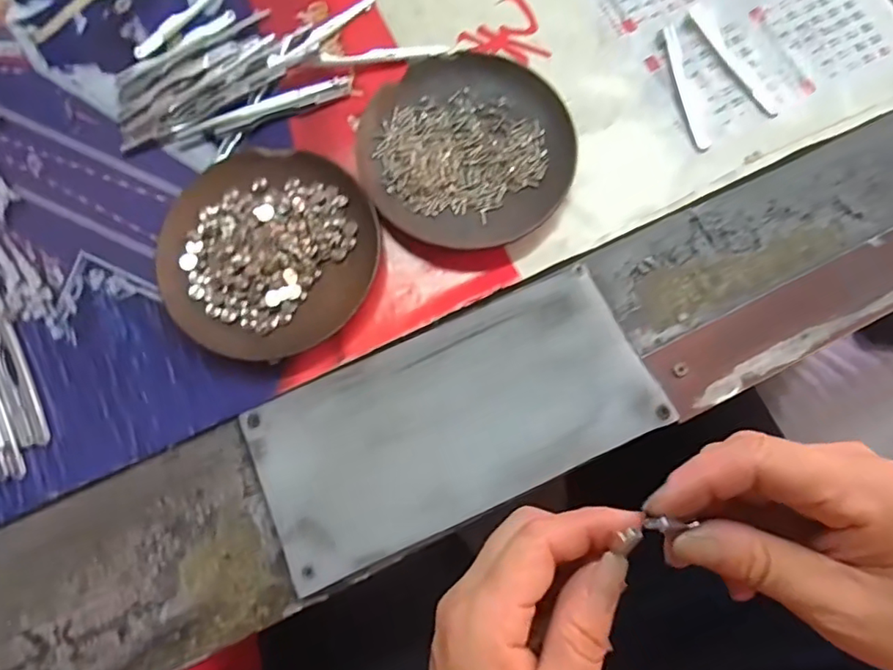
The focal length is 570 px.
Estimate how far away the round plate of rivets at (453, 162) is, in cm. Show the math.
Edges: (356, 147), (578, 148)
True size ≈ 12.4 cm
Size in the image = √((578 − 356)² + (148 − 147)²) = 222 px
Distance from the camera = focal length × true size / size in the image = 570 × 12.4 / 222 = 31.8 cm
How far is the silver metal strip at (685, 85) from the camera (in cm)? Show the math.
Edges: (664, 26), (706, 151)
True size ≈ 7.6 cm
Size in the image = √((706 − 664)² + (151 − 26)²) = 132 px
Distance from the camera = focal length × true size / size in the image = 570 × 7.6 / 132 = 32.8 cm
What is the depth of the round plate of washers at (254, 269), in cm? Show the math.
Edges: (155, 257), (380, 257)
True size ≈ 12.1 cm
Size in the image = 380 − 155 = 225 px
Distance from the camera = focal length × true size / size in the image = 570 × 12.1 / 225 = 30.7 cm
